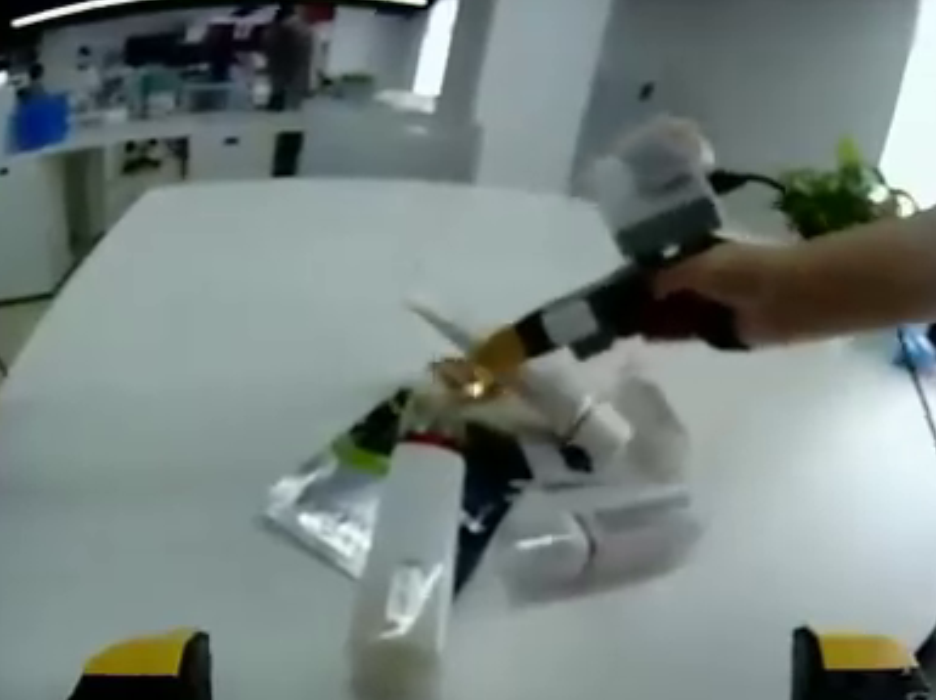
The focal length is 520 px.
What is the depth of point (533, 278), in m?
0.638
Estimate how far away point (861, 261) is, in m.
0.216
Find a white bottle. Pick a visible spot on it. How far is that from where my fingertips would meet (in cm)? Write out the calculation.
Where the fingertips would meet: at (473, 616), depth ≈ 12.4 cm
White bottle: at (412, 569), depth ≈ 20.6 cm
Ahead = object depth - fingertip depth = 20.6 - 12.4 = 8.2 cm
Right of the fingertips ≈ -2.7 cm
Down from the fingertips ≈ 1.3 cm
Straight-line distance = √(ahead² + right² + down²) = √(8.2² + (-2.7)² + 1.3²) = 8.7 cm
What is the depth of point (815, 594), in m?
0.277
